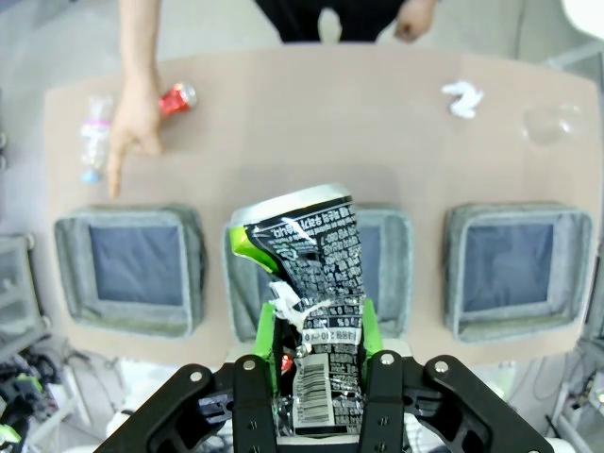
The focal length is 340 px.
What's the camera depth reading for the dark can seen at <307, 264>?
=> Somewhere near 118mm.
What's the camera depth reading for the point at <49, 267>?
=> Somewhere near 1623mm.
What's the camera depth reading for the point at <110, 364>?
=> Somewhere near 1689mm.
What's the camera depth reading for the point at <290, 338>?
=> Somewhere near 125mm.
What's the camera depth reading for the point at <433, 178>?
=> Somewhere near 554mm.
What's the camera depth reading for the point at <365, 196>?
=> Somewhere near 569mm.
